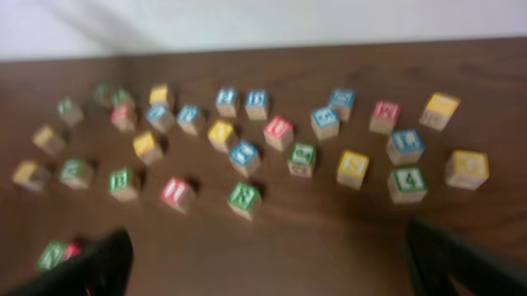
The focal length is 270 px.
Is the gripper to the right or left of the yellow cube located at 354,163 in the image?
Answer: left
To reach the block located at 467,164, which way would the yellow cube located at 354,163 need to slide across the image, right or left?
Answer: right
